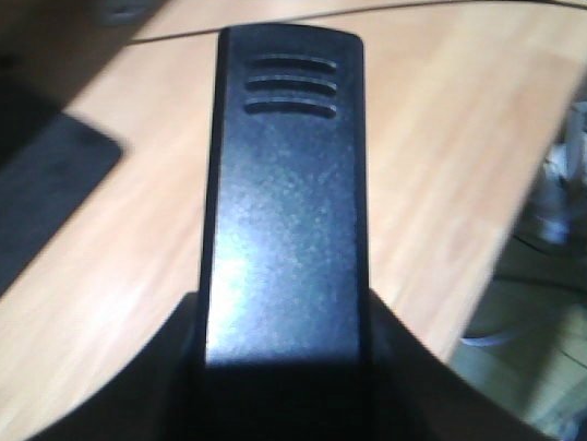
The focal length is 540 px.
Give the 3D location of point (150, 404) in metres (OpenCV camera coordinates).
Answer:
(-0.019, 0.025, 0.074)

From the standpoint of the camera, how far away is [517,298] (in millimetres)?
1146

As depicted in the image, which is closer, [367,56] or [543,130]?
[543,130]

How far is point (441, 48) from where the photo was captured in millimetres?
457

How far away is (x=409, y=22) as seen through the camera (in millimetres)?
478

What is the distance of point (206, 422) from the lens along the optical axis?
0.231 ft

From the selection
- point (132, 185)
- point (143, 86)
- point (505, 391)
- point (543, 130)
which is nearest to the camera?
point (543, 130)

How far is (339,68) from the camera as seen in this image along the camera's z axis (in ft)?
0.365

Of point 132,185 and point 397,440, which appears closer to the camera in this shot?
point 397,440

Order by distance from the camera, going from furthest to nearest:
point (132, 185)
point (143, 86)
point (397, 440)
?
point (143, 86) > point (132, 185) > point (397, 440)

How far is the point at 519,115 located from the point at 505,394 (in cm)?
85.9

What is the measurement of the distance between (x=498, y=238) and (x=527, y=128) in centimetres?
9.5

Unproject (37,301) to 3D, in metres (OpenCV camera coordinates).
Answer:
(-0.195, 0.062, 0.410)

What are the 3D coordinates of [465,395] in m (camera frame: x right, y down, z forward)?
(0.024, 0.024, 0.076)

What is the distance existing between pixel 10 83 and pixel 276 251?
528 millimetres

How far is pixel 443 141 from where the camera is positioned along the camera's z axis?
41.3 centimetres

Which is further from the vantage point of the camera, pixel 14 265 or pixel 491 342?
pixel 491 342

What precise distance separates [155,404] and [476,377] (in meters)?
1.176

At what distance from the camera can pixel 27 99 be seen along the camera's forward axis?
1.665ft

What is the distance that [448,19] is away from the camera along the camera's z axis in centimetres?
47.1

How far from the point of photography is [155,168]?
44.9cm

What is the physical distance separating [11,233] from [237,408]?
42.9cm

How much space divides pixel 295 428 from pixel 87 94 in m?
0.491
